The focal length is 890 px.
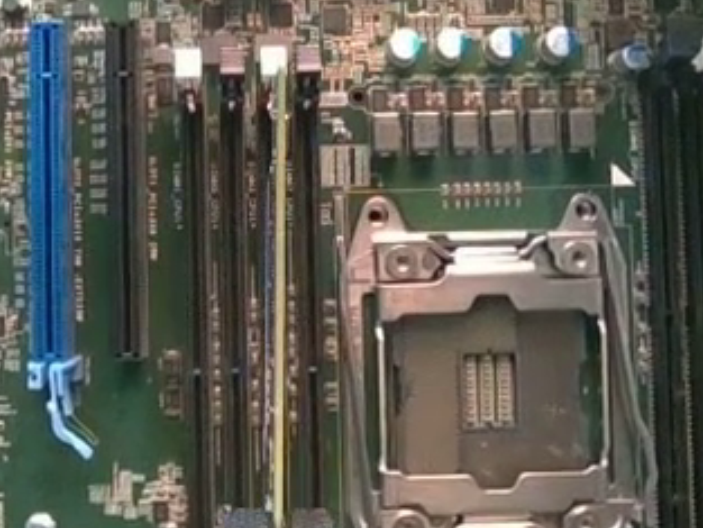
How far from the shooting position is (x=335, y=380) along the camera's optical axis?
0.792 feet

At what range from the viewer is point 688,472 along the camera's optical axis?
25.2cm

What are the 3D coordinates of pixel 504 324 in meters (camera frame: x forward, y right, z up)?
(0.244, 0.040, -0.016)

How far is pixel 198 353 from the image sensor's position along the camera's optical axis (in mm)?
235

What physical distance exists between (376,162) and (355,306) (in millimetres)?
39

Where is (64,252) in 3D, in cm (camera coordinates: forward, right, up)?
(22.6, -7.6, 0.3)

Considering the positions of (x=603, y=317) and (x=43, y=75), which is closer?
(x=43, y=75)

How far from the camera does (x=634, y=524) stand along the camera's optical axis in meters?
0.250

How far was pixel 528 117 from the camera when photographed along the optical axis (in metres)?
0.240

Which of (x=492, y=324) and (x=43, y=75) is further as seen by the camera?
(x=492, y=324)

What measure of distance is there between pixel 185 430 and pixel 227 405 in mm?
14

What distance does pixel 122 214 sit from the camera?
227mm

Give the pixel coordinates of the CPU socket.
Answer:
(486, 374)

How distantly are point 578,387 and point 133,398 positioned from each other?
0.119 m

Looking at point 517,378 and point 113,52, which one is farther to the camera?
point 517,378

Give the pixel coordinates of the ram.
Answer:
[277, 277]

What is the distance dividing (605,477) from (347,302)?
82 millimetres

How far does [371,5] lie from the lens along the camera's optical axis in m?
0.241

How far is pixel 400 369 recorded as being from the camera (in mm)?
241
